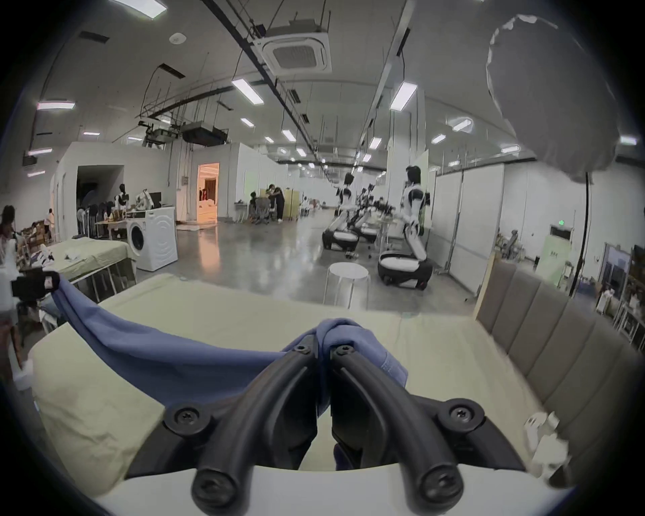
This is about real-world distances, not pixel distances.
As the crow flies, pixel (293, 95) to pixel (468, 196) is 693cm.
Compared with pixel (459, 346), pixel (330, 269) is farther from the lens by 87cm.
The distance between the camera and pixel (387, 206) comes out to 206cm.
